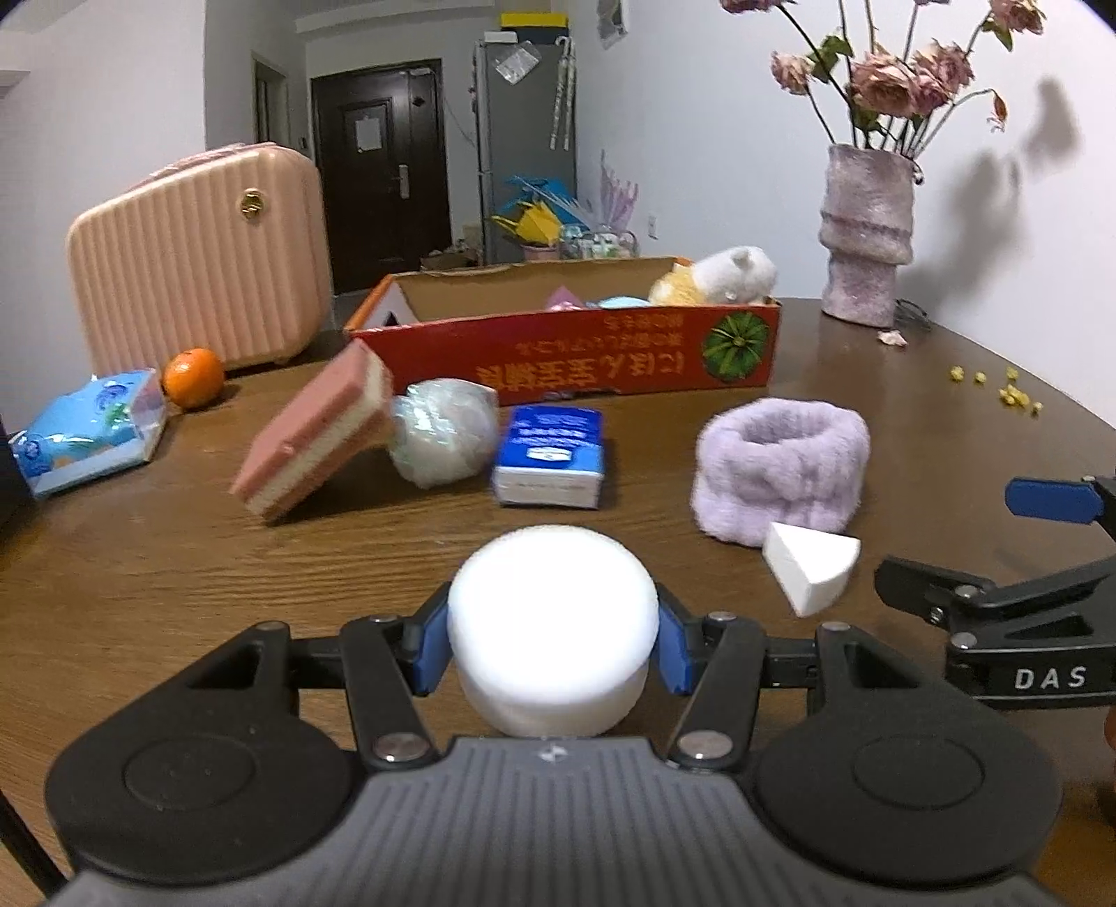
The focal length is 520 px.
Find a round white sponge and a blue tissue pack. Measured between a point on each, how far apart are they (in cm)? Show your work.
Round white sponge: pixel (552, 609), depth ≈ 12.3 cm
Blue tissue pack: pixel (552, 455), depth ≈ 26.8 cm
Gap across the image ≈ 4.0 cm
Depth gap = 26.8 - 12.3 = 14.5 cm
Total distance = √(gap across the image² + depth gap²) = √(4.0² + 14.5²) = 15.0 cm
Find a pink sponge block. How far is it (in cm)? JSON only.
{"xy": [342, 411], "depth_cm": 24.4}
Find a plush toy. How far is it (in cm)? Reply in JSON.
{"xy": [738, 275], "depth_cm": 37.0}
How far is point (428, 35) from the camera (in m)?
3.285
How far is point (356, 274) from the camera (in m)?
4.365
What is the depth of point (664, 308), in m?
0.358
